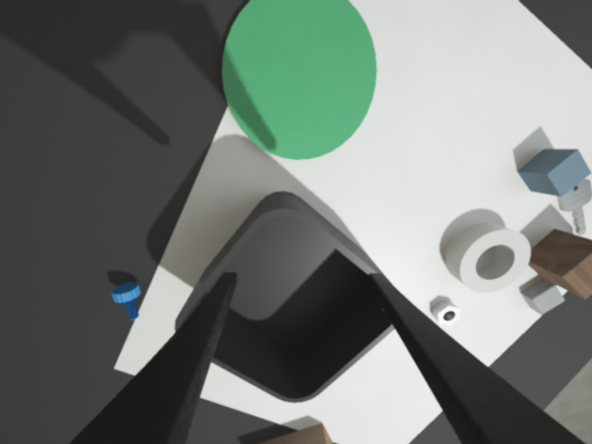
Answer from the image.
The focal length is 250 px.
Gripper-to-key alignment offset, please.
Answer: 23.3 cm right; 1.3 cm up
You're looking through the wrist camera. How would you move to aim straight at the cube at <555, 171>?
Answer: 18.1 cm right; 4.1 cm up
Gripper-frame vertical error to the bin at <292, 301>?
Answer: 7.4 cm down
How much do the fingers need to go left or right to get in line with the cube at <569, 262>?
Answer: 21.2 cm right
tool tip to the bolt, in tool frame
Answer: 13.4 cm left; 5.6 cm down; 6.8 cm forward
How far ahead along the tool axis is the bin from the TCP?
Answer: 8.5 cm
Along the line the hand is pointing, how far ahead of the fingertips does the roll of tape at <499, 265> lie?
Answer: 8.3 cm
